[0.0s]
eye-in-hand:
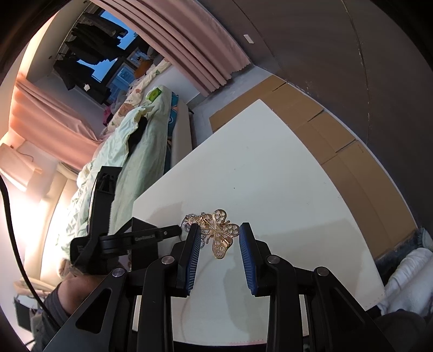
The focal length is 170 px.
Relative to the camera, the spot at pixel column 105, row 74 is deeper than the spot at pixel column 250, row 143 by 152 cm.
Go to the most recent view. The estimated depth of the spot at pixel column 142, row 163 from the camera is 63 cm.
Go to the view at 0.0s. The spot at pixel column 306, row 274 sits 7 cm from the camera.
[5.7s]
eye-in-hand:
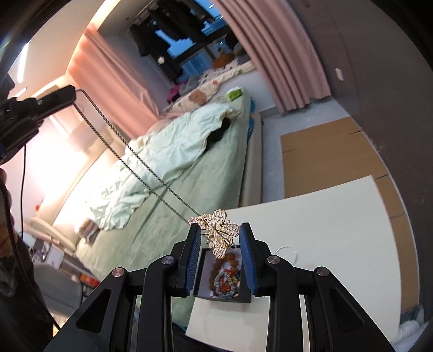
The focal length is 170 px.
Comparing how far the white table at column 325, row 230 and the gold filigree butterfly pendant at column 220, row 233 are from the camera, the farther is the white table.
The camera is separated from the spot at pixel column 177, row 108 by 186 cm.
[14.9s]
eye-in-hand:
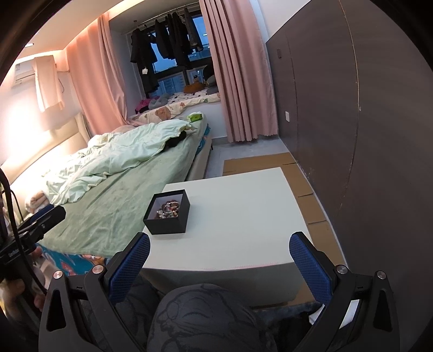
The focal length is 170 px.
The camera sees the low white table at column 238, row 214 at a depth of 44 cm.
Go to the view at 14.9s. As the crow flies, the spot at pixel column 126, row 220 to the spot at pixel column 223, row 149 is 163 cm.
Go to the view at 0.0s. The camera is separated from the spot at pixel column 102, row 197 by 16 cm.
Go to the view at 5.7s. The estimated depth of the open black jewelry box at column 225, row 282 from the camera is 31 cm.
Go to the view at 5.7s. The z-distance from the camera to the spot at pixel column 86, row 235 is 107 cm.
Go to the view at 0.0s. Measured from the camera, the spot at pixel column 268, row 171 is 22 cm away.
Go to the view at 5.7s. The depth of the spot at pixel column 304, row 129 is 123 cm.
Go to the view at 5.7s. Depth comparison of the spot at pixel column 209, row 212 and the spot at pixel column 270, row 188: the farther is the spot at pixel column 270, row 188.
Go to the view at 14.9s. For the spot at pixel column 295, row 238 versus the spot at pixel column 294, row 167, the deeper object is the spot at pixel column 294, row 167.
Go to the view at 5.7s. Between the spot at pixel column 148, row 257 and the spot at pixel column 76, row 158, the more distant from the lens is the spot at pixel column 76, row 158.
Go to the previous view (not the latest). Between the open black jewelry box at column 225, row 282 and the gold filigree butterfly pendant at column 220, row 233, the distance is 24 cm.
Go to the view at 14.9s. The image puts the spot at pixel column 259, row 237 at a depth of 36 cm.
